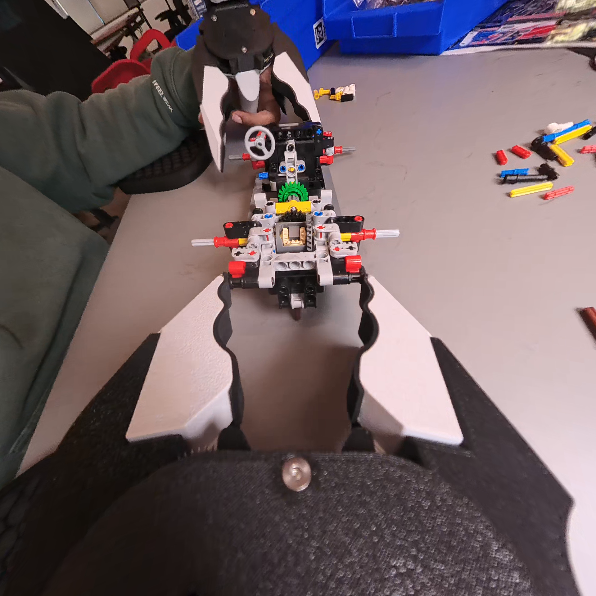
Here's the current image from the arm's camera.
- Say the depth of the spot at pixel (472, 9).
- 301 mm
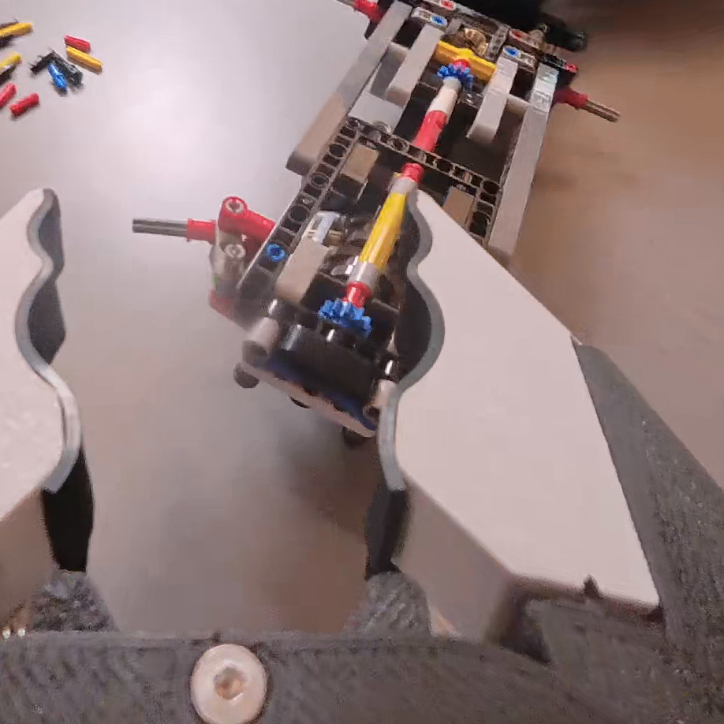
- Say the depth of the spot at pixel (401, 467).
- 78 mm
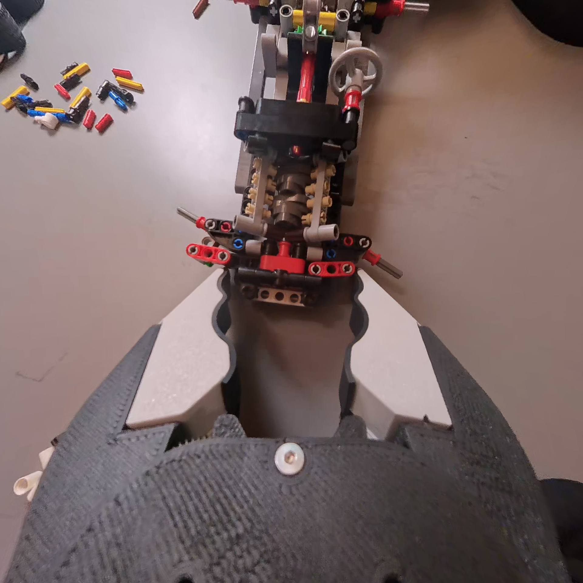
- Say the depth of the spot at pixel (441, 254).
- 157 mm
